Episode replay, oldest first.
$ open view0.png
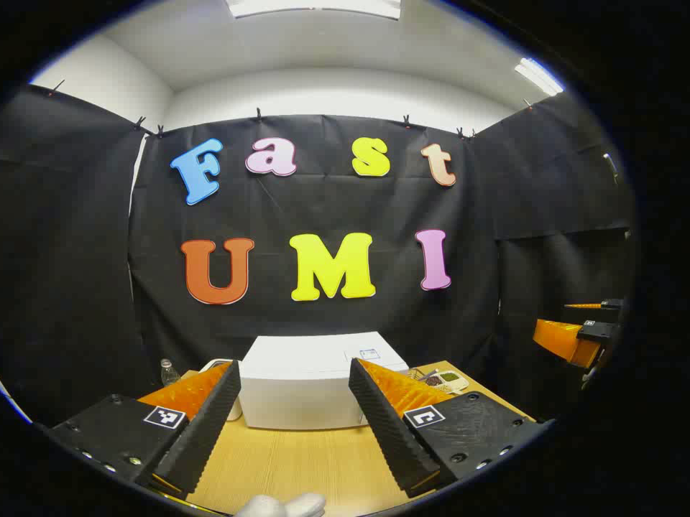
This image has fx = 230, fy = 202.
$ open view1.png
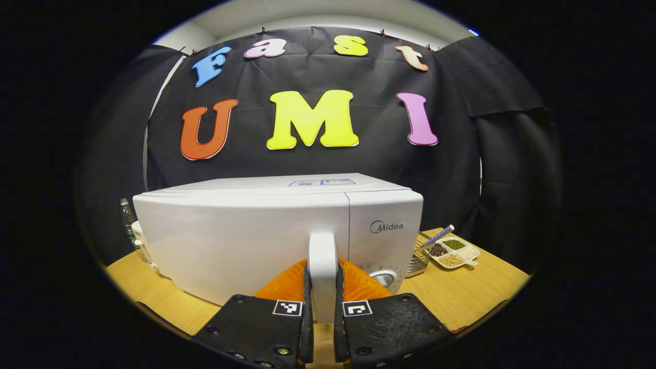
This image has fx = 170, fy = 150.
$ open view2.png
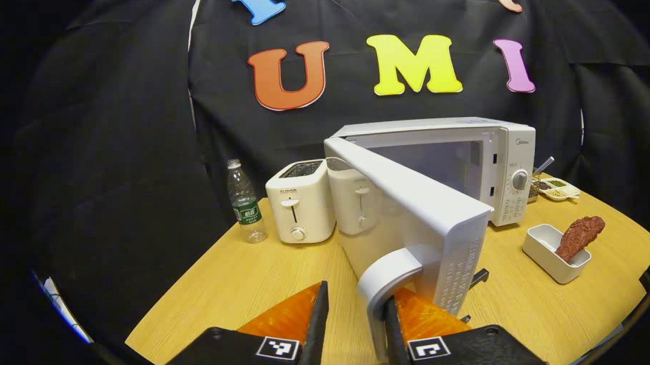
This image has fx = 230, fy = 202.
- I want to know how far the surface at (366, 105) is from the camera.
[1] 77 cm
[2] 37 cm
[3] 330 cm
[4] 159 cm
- [1] 77 cm
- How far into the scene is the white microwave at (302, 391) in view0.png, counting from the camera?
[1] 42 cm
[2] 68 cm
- [1] 42 cm
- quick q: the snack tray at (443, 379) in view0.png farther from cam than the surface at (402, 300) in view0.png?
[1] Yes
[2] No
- [2] No
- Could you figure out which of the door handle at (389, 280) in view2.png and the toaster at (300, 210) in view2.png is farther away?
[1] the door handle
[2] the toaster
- [2] the toaster
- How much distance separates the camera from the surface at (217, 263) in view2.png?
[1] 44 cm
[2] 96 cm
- [1] 44 cm
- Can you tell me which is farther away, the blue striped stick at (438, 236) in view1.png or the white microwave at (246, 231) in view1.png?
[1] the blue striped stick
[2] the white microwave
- [1] the blue striped stick
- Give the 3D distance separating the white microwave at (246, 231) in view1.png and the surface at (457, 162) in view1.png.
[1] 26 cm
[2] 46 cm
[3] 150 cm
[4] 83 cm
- [4] 83 cm
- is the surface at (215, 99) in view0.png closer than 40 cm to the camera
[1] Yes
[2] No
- [2] No
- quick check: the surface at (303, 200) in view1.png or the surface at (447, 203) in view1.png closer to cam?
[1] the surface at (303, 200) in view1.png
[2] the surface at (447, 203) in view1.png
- [1] the surface at (303, 200) in view1.png
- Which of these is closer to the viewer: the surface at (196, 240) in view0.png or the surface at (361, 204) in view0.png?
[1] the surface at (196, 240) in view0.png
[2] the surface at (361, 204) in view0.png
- [1] the surface at (196, 240) in view0.png
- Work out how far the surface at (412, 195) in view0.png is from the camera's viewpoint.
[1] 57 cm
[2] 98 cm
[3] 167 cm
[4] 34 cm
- [2] 98 cm
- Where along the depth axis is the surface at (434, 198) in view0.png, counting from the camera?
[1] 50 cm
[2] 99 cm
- [2] 99 cm
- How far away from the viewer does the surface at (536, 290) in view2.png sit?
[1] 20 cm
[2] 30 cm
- [1] 20 cm
